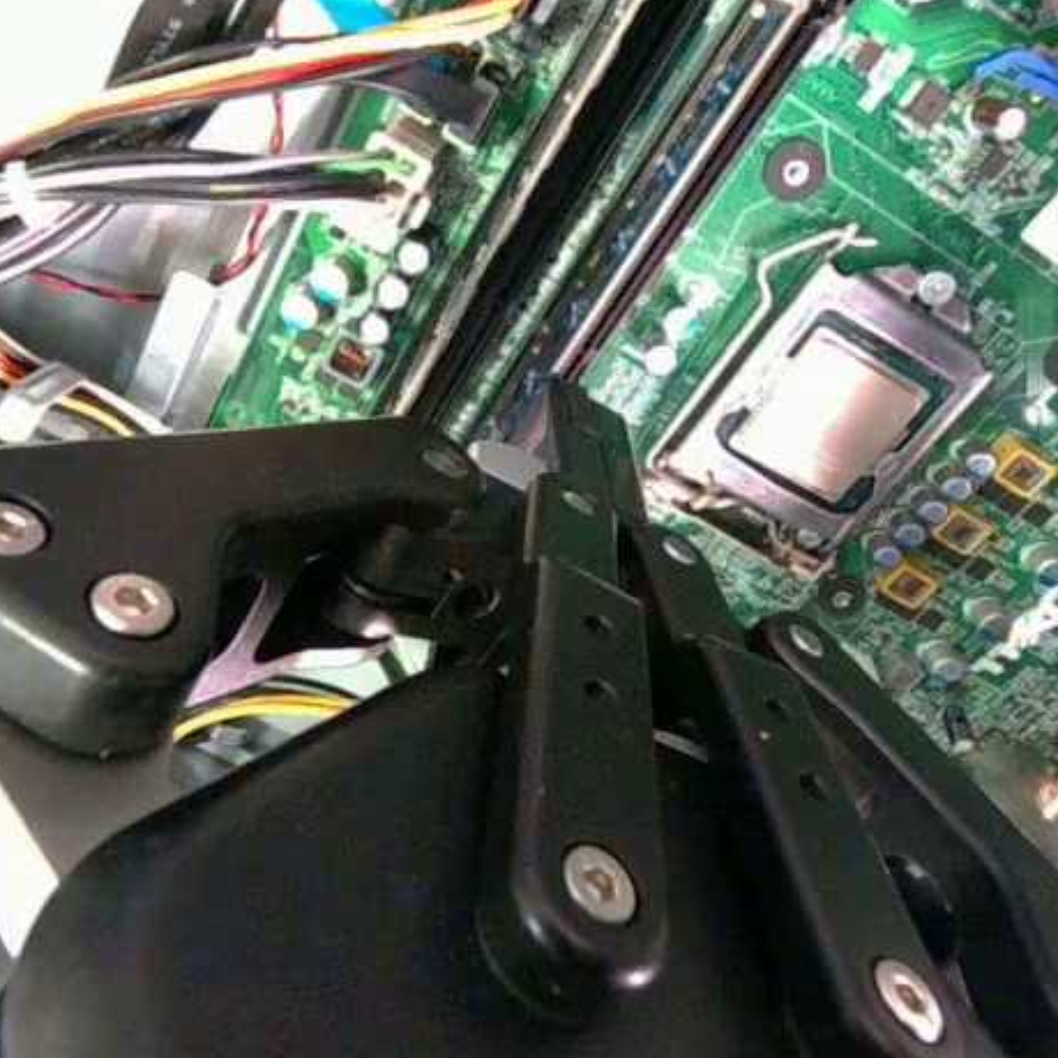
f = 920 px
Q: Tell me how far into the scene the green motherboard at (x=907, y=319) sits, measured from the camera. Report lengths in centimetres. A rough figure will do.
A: 19 centimetres.
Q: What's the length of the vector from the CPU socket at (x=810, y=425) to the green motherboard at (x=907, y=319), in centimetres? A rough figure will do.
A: 3 centimetres.
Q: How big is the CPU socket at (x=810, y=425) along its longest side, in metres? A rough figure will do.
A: 0.07 metres.
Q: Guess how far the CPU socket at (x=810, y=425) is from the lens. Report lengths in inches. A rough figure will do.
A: 8 inches.
